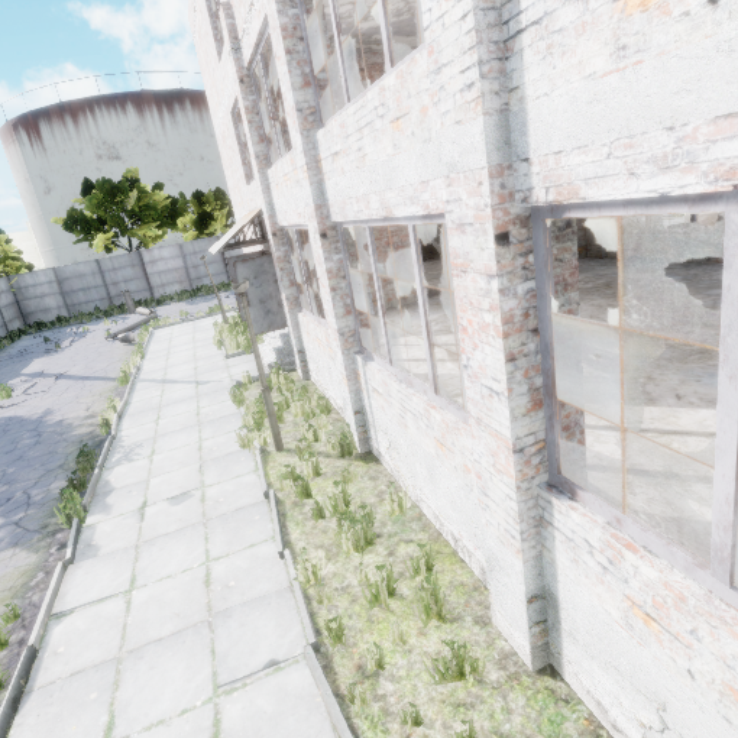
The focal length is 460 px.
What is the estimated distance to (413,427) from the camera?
20.4 feet

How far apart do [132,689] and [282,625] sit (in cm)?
160

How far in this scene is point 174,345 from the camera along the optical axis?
744 inches

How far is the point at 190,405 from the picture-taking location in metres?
12.1

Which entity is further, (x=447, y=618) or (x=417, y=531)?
(x=417, y=531)

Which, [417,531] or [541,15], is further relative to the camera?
[417,531]

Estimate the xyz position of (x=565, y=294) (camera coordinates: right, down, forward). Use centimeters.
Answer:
(145, -57, 351)

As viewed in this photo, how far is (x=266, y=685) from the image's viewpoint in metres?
4.73

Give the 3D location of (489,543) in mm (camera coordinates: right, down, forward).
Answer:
(1122, 1625, 4584)

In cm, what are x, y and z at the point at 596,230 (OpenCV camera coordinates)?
(724, -447, 1500)

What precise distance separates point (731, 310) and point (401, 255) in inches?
450

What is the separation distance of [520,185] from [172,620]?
5.95 m

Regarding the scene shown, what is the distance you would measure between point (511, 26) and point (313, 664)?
5492mm

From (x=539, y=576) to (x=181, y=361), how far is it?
48.7 ft

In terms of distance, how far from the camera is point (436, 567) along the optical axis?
582 centimetres

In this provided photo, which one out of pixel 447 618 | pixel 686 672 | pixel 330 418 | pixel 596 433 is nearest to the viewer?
pixel 686 672

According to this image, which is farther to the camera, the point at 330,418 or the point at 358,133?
the point at 330,418

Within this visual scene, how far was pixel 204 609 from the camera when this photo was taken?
5701 mm

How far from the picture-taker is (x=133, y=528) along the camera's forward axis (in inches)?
292

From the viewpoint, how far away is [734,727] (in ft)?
9.31

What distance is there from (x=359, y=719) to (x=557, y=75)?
517 centimetres

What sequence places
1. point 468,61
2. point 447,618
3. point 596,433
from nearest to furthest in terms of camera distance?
1. point 468,61
2. point 447,618
3. point 596,433

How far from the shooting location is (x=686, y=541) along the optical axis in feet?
13.4
